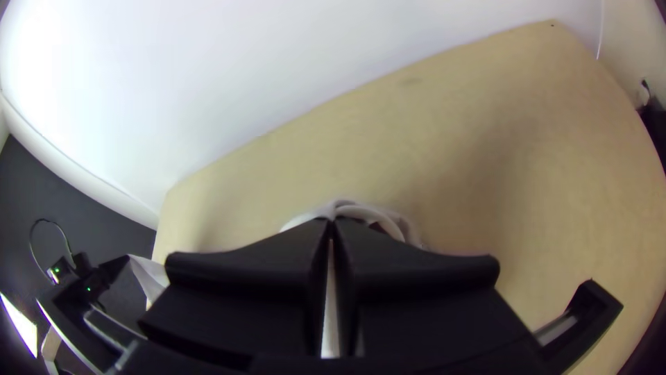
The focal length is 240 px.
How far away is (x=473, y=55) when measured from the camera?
28.5 centimetres

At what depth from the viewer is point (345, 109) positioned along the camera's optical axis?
0.387 metres

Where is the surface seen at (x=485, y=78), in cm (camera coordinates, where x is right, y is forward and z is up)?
(20.6, 25.9, 10.8)

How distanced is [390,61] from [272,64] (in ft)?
0.676

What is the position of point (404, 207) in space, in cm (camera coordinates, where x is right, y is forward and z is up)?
(8.0, 25.0, -5.3)

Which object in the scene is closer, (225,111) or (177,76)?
(177,76)

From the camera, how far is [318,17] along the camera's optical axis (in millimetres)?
318

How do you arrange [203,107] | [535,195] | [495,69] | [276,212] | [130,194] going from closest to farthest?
[535,195]
[495,69]
[276,212]
[203,107]
[130,194]

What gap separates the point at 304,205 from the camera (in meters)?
0.334

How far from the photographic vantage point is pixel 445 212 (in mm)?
221

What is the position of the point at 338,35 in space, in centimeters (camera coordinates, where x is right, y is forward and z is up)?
(1.0, 34.4, 19.7)

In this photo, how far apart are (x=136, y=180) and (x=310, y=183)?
0.807 metres

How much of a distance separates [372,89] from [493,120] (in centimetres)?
19.9

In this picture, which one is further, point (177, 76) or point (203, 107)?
point (203, 107)

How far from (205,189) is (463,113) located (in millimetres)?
583

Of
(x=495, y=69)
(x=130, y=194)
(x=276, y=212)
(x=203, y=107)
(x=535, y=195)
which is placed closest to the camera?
(x=535, y=195)

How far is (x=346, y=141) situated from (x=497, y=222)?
9.13 inches

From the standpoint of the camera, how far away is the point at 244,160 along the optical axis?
0.496 meters

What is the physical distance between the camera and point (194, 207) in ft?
1.791

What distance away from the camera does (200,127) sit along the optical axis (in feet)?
1.634

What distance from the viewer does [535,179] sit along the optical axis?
0.568ft

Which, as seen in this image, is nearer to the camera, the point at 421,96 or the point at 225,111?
the point at 421,96
